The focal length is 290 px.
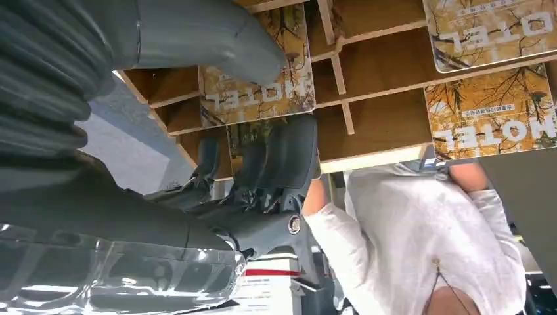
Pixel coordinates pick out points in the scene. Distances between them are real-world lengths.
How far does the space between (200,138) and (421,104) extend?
0.134m

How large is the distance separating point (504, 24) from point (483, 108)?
45 mm

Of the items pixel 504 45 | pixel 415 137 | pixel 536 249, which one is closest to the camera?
pixel 504 45

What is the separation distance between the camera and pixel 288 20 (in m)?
0.120

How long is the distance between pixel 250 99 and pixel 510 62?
0.377 feet

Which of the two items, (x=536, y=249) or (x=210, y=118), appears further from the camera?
(x=536, y=249)

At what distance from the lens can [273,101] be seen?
12.3 centimetres

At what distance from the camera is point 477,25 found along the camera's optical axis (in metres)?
0.108

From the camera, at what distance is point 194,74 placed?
5.81 inches

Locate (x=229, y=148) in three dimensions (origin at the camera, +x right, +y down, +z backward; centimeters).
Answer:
(-3.1, -0.7, -17.6)

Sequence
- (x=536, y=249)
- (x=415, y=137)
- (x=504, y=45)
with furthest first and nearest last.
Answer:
1. (x=536, y=249)
2. (x=415, y=137)
3. (x=504, y=45)

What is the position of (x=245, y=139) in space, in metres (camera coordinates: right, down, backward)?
(-0.020, -0.012, -0.172)

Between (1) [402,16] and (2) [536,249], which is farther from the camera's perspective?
(2) [536,249]

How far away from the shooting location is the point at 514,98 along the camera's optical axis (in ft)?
0.447

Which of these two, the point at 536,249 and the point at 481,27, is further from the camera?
the point at 536,249

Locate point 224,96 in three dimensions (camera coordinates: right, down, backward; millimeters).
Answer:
(-24, -28, -128)

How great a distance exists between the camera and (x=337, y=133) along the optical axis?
0.167 meters

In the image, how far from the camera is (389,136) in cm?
15.6

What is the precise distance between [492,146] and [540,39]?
0.051 m

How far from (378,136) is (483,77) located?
0.189 ft

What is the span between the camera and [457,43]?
11.0 cm

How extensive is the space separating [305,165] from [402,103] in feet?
0.249

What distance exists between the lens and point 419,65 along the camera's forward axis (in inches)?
5.32
